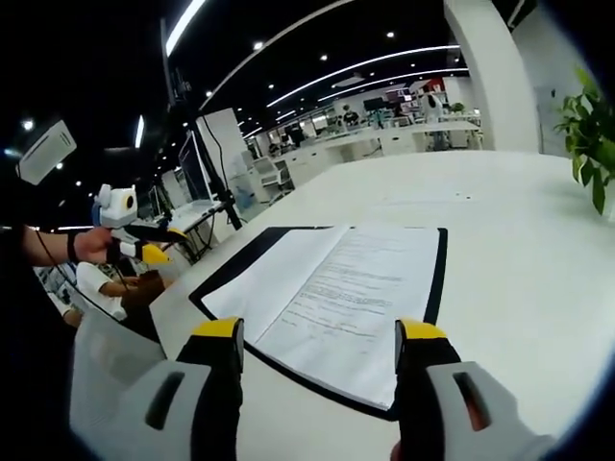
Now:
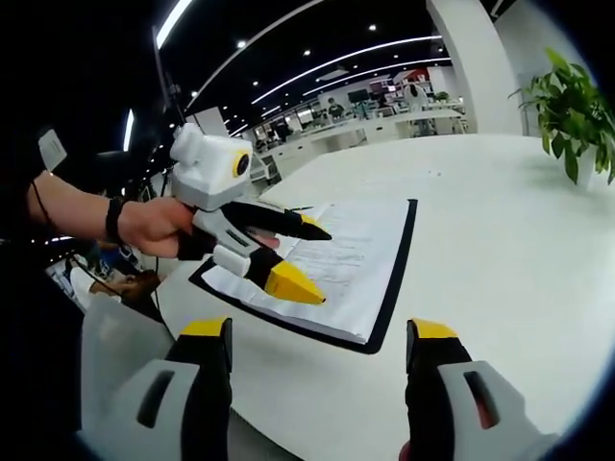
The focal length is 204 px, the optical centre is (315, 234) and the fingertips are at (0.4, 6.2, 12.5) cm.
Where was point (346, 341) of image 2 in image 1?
[366, 406]
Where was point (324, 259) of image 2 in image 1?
[342, 300]
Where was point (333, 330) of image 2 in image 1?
[353, 396]
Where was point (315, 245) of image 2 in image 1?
[332, 280]
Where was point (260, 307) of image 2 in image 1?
[268, 354]
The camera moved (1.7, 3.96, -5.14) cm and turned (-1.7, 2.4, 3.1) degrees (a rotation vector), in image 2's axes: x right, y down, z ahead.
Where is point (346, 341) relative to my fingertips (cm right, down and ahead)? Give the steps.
In image 1: (366, 406)
Lens distortion: too large to triangulate
Estimated depth ≈ 19.4 cm
Right of the camera ≈ 3.3 cm
Down from the camera ≈ 11.4 cm
From the fingertips = (right, down, depth) − fingertips = (3.3, 11.4, 19.4) − (0.4, 6.2, 12.5) = (2.9, 5.2, 6.9) cm
Between the fingers? no
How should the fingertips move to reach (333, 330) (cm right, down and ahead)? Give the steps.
In image 1: (353, 396)
Lens distortion: too large to triangulate
Estimated depth ≈ 20.1 cm
Right of the camera ≈ 2.0 cm
Down from the camera ≈ 10.3 cm
From the fingertips = (right, down, depth) − fingertips = (2.0, 10.3, 20.1) − (0.4, 6.2, 12.5) = (1.6, 4.1, 7.6) cm
Between the fingers? no
